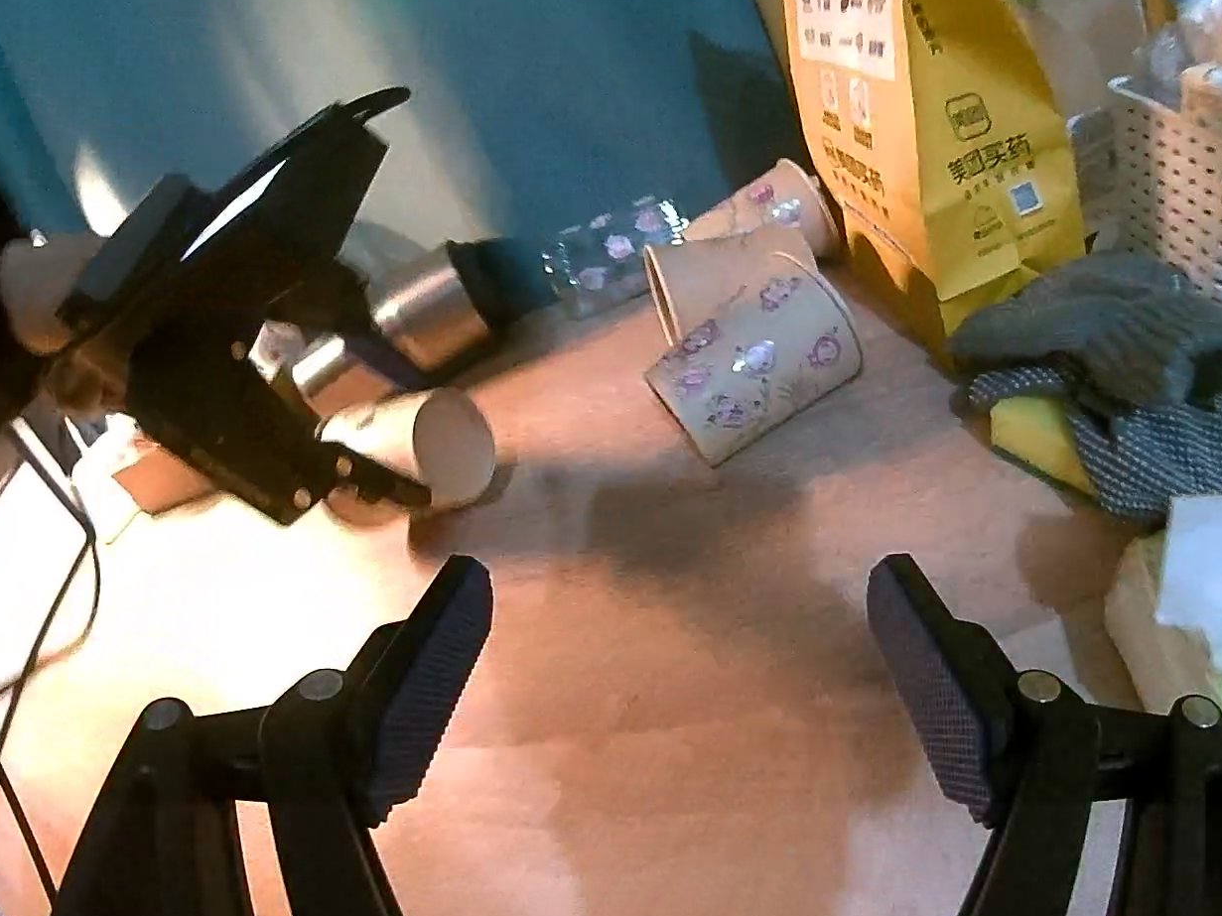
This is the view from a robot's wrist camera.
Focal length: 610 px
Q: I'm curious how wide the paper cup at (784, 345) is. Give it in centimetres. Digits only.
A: 5.3
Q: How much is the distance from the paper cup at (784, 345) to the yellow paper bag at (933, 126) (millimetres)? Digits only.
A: 110
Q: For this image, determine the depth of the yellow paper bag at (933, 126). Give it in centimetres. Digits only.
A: 21.0
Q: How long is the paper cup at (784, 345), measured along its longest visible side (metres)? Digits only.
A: 0.084
